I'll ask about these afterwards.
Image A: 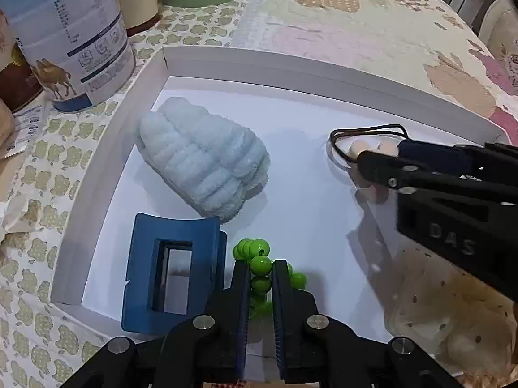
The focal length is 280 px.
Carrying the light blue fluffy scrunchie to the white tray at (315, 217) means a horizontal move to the right in the frame.
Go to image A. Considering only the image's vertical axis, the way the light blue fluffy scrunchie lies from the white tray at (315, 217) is up.
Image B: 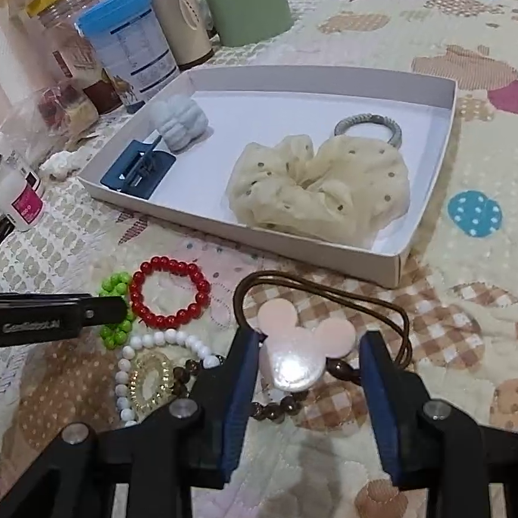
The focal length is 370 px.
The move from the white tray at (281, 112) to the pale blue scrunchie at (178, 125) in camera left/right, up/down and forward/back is 10.3cm to the left, 1.8cm down and 2.4cm back.
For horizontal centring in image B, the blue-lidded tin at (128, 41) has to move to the right.
